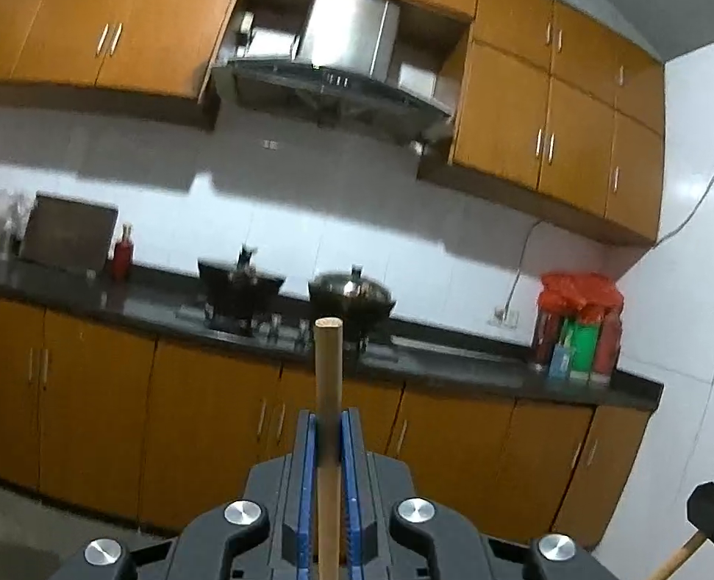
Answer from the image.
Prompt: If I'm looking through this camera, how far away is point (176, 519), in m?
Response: 1.256m

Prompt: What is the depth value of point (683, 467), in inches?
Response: 52.7in

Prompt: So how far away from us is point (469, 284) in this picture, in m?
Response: 1.984m

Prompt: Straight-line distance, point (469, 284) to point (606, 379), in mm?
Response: 800mm

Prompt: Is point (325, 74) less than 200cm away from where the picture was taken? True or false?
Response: true

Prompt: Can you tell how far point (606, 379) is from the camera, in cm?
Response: 185.6cm

